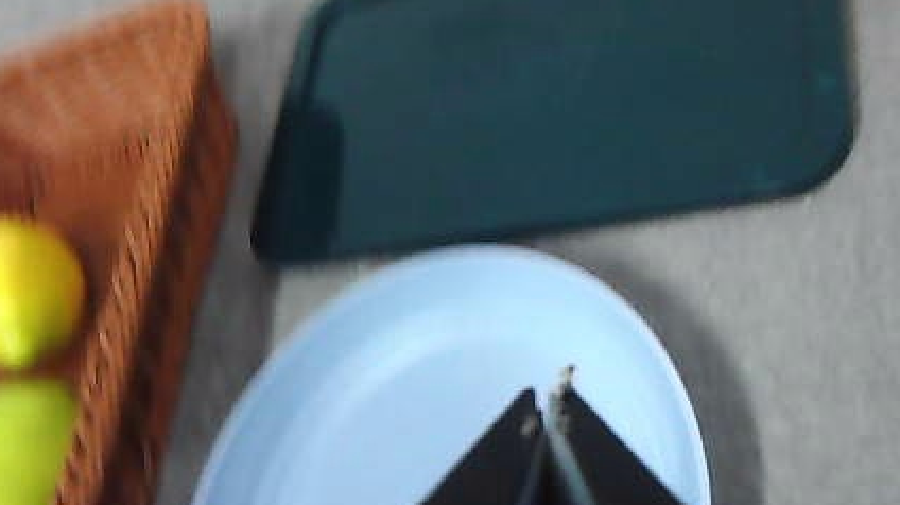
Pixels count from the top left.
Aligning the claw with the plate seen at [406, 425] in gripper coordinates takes 5.4cm left and 13.0cm down.
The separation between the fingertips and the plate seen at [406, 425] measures 25.1cm.
